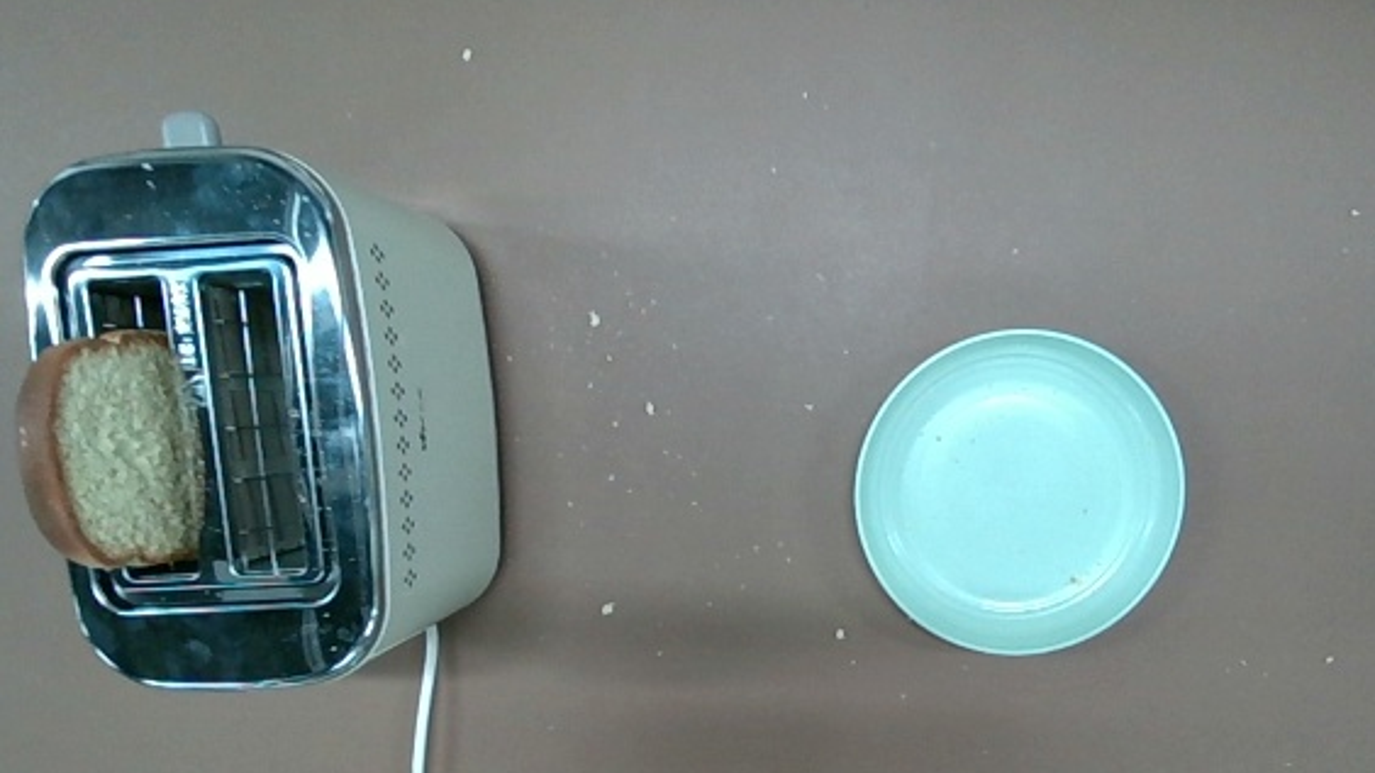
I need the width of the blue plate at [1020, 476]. ~197mm
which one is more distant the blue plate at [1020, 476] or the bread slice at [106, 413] the blue plate
